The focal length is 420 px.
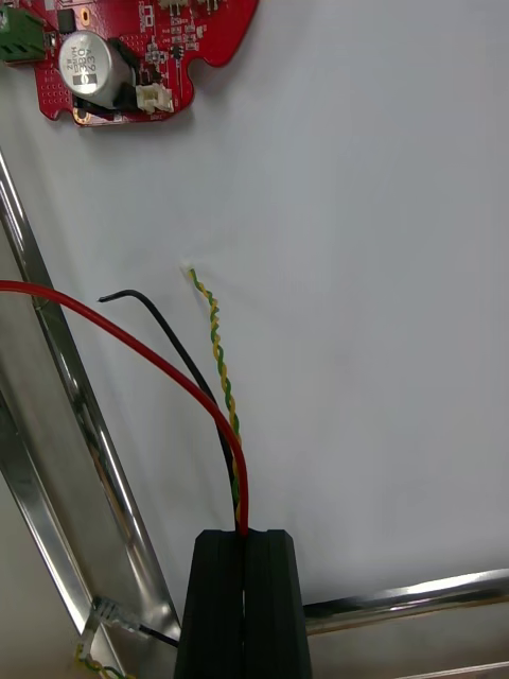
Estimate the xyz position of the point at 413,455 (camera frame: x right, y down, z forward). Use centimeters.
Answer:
(6.7, 4.7, 16.8)

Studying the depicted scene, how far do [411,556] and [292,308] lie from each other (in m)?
0.125

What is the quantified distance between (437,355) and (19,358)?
0.148 m

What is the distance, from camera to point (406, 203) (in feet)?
0.458

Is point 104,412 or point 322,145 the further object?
point 104,412

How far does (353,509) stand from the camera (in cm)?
17.6

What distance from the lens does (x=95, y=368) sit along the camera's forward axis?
0.160 meters

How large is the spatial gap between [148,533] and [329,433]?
0.090 metres

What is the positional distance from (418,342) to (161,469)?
113mm

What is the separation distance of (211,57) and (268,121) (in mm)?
26

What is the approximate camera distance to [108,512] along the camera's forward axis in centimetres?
16.6

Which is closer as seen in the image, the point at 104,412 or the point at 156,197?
the point at 156,197

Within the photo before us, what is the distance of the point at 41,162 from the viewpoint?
0.139 m

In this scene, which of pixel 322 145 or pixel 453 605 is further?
pixel 453 605

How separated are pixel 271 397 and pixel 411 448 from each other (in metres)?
0.061

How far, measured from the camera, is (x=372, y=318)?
151mm

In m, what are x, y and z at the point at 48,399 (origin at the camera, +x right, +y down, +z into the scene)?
(-0.070, 0.021, 0.147)

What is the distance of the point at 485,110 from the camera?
131mm

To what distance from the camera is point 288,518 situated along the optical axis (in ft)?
0.582

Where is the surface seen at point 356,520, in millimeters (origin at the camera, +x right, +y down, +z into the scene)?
(47, 77, 177)

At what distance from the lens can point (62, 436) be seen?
15.0cm
